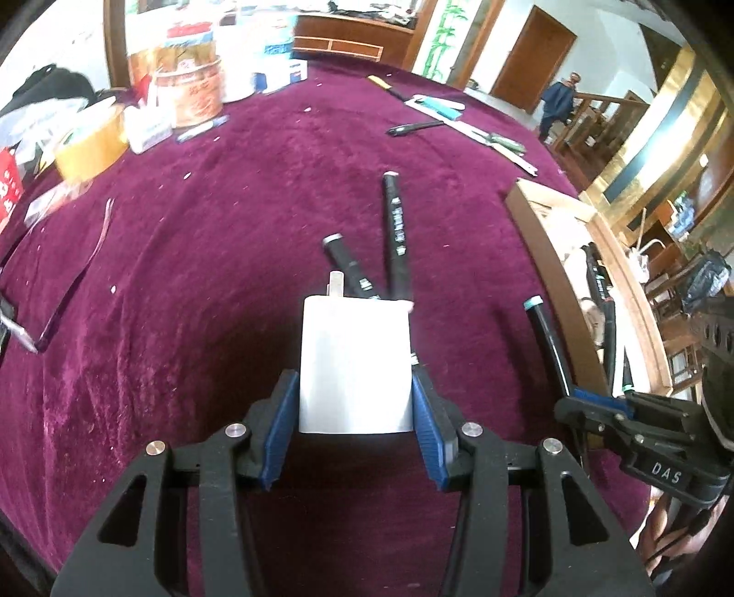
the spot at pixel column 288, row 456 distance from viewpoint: 0.14 m
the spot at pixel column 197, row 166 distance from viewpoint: 0.22 m
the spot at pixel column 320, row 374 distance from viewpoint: 0.11 m
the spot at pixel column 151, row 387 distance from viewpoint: 0.13 m
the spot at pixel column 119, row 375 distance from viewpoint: 0.13 m
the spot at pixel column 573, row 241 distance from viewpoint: 0.27 m
